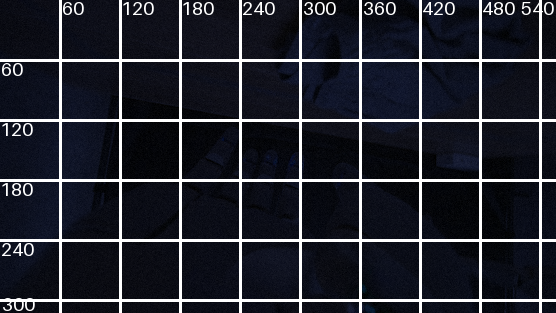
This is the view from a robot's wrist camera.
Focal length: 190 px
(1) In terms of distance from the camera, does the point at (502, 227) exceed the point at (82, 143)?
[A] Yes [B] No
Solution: [A] Yes
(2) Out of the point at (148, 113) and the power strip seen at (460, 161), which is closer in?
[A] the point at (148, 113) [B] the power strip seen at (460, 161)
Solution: [A] the point at (148, 113)
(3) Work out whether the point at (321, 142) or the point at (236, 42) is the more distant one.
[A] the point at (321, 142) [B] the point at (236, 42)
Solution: [A] the point at (321, 142)
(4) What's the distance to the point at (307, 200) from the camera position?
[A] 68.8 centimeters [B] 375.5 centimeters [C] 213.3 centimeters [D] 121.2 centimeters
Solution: [A] 68.8 centimeters
